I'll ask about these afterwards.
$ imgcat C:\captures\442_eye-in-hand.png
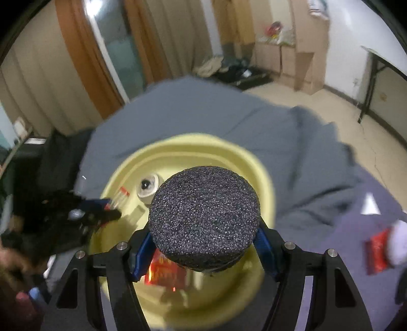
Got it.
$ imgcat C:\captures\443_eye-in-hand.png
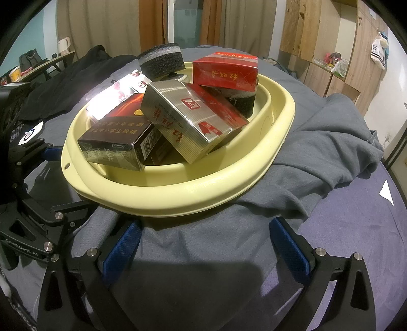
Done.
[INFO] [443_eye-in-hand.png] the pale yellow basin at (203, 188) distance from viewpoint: 9 cm
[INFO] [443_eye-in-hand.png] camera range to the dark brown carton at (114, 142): 9 cm
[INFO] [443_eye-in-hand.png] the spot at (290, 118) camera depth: 13 cm
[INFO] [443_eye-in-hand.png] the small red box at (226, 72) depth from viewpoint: 12 cm
